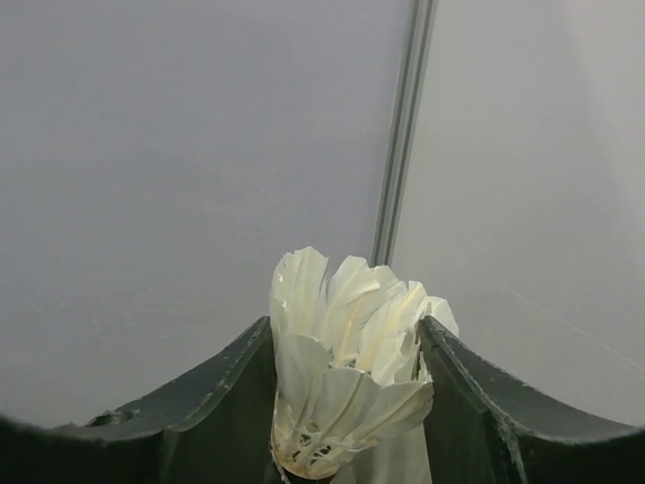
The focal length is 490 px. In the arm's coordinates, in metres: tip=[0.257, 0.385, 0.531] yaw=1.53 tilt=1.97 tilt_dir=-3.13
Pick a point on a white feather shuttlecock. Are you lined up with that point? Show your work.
White feather shuttlecock: at (355, 387)
Going straight down, the gripper lands at: (343, 343)
Error right in the picture ≈ 0.004 m
Error up in the picture ≈ -0.019 m
Picture right, in the arm's axes = (cos(yaw), sin(yaw)) = (cos(1.53), sin(1.53)) = (0.041, 0.999)
Picture up, in the arm's axes = (-sin(yaw), cos(yaw)) = (-0.999, 0.041)
Move = error right × picture right + error up × picture up = 0.004 × (0.041, 0.999) + (-0.019) × (-0.999, 0.041) = (0.019, 0.003) m
Goal = tip + move = (0.257, 0.385) + (0.019, 0.003) = (0.276, 0.388) m
Distance to move = √(0.019² + 0.003²) = 0.019 m
Lined up (within 0.02 m)? 0.019 < 0.02, so yes
